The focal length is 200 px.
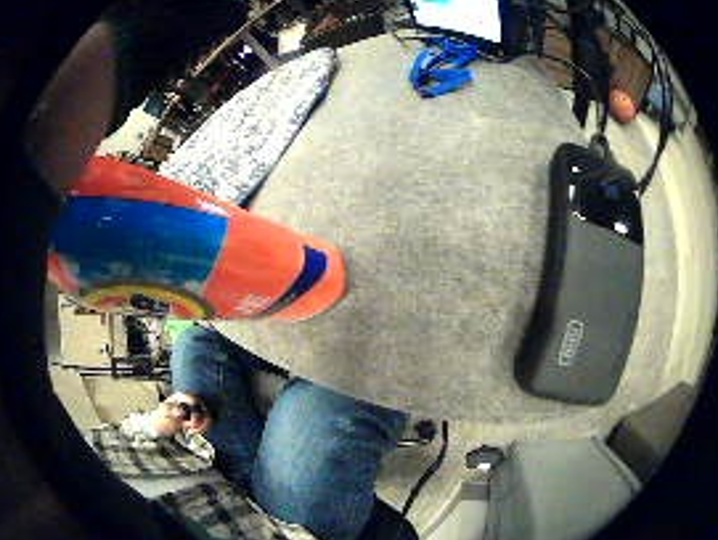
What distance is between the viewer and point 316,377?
0.477 ft

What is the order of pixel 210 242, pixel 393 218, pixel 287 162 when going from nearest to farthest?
pixel 210 242 → pixel 393 218 → pixel 287 162

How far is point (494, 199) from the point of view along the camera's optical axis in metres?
0.11

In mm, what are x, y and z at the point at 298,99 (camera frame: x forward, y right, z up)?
(185, -75, 206)

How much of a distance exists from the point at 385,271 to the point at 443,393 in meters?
0.09

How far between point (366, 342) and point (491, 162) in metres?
0.15

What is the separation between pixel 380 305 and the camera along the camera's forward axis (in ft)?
0.44

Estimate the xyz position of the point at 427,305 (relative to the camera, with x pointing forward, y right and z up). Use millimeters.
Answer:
(120, 43, -23)

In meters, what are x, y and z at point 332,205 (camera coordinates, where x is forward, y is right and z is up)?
(0.164, -0.023, 0.055)

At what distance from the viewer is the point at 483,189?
11.3 cm

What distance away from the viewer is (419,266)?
0.13 metres

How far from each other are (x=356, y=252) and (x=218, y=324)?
0.648 feet

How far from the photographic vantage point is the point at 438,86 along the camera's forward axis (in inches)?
5.00

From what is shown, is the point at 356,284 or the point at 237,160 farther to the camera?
the point at 237,160

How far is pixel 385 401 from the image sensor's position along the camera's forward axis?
121 millimetres

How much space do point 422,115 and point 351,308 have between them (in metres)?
0.17

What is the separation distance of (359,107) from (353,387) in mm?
257

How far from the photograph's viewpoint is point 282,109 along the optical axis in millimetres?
196

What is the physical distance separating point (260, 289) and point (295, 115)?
0.22m

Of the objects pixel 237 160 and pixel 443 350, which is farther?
pixel 237 160

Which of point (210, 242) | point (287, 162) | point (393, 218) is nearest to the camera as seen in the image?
point (210, 242)

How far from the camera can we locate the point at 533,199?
9.5 centimetres

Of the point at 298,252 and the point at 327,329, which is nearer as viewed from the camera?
the point at 298,252
